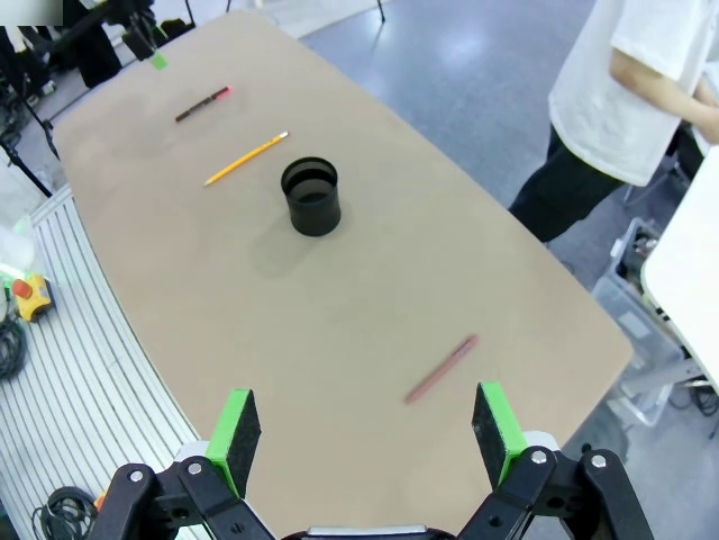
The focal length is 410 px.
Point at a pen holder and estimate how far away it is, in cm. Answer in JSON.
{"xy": [310, 177], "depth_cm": 60.6}
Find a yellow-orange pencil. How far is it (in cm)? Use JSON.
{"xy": [245, 158], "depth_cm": 69.6}
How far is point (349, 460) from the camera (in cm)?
51.9
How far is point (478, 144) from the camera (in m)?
1.88
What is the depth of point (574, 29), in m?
2.32
